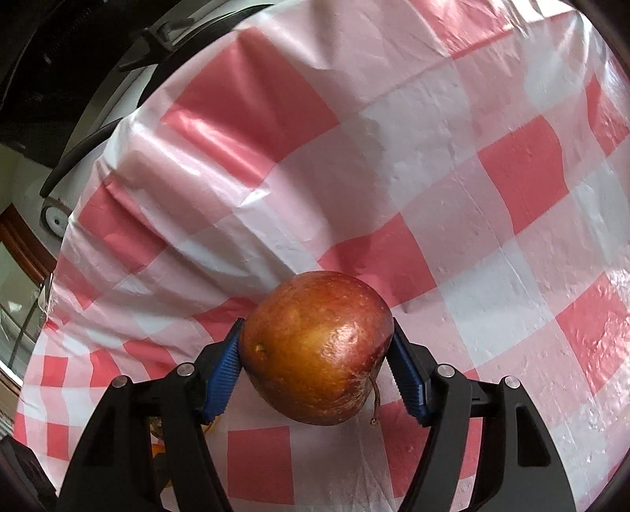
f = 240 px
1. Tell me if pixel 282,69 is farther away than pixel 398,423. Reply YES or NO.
NO
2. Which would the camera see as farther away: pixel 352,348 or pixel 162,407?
pixel 352,348
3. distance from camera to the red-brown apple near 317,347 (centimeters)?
7.8
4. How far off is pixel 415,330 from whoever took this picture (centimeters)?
13.1
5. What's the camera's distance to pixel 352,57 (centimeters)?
6.4
